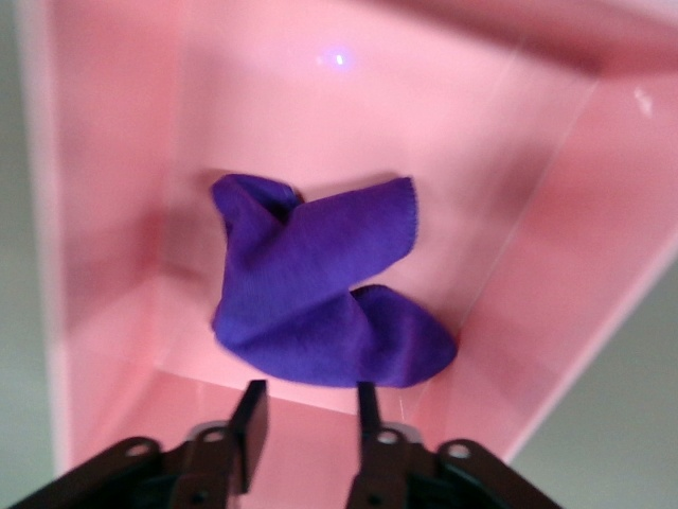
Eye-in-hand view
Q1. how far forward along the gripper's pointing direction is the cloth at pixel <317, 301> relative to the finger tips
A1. 8.3 cm in the pointing direction.

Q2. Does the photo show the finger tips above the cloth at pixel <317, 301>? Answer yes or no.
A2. No.

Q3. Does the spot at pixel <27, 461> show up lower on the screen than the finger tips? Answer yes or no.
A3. Yes.

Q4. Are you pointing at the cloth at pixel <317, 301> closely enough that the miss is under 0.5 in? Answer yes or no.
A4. no

